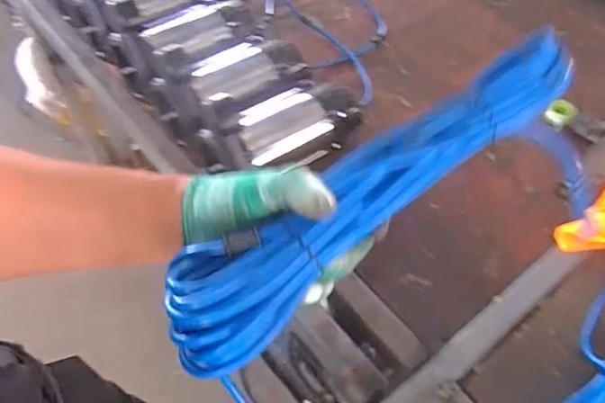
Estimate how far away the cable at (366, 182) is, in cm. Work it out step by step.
Opposite edges: (176, 349), (551, 31)
Physical span ≈ 35.2 cm
Apparent span = √((551 - 176)² + (349 - 31)²) = 492 px
Focal length ≈ 510 px
Depth = focal length · physical span / apparent span = 510 · 35.2 / 492 = 36.5 cm
